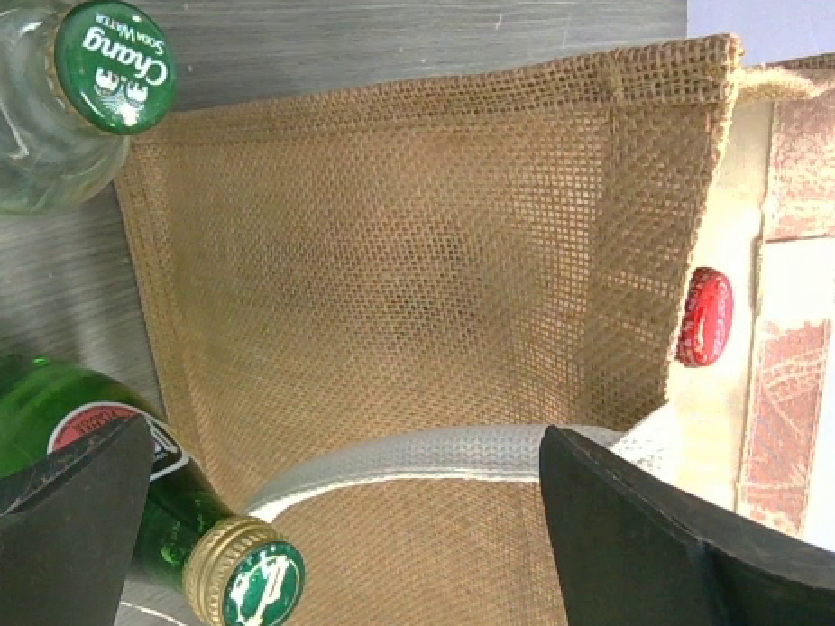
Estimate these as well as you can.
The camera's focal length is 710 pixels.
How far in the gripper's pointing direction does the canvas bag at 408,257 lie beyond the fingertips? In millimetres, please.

That'd be 83 mm.

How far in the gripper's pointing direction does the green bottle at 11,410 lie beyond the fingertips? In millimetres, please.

That'd be 51 mm.

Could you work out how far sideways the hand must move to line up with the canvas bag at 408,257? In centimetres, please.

1.9 cm right.

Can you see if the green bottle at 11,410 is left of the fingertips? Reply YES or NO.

YES

